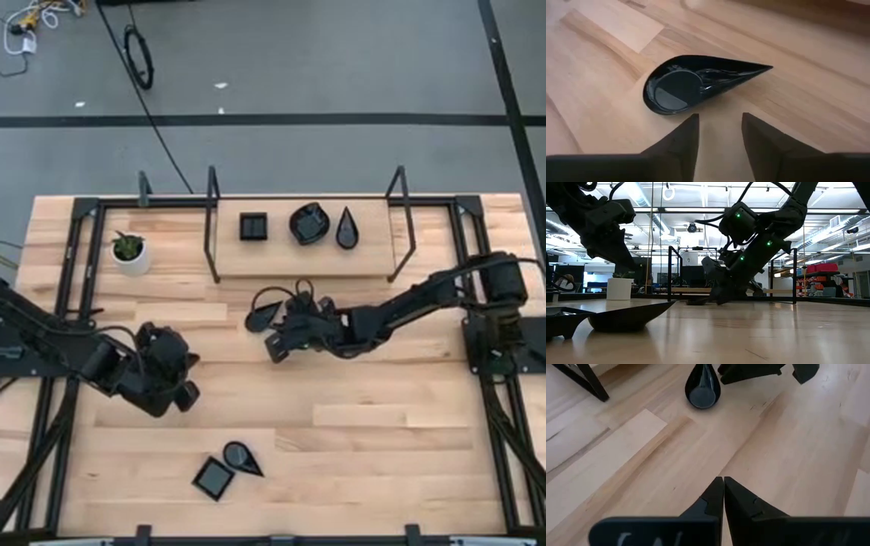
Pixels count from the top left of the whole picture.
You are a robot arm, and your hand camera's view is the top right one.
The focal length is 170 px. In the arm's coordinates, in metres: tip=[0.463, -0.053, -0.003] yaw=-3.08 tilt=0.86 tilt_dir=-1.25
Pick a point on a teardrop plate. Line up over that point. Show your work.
Teardrop plate: at (693, 84)
Going straight down, the gripper lands at: (725, 124)
Offset right in the image ≈ -0.017 m
Offset up in the image ≈ 0.023 m
Image right, in the arm's axes = (cos(yaw), sin(yaw)) = (cos(-3.08), sin(-3.08)) = (-0.998, -0.062)
Image up, in the arm's axes = (-sin(yaw), cos(yaw)) = (0.062, -0.998)
Move = offset right × image right + offset up × image up = -0.017 × (-0.998, -0.062) + 0.023 × (0.062, -0.998) = (0.018, -0.022) m
New position = tip + move = (0.463, -0.053) + (0.018, -0.022) = (0.481, -0.075) m
Distance to move = √(0.018² + (-0.022)²) = 0.028 m
Lined up already (within 0.02 m)? 0.028 ≥ 0.02, so no
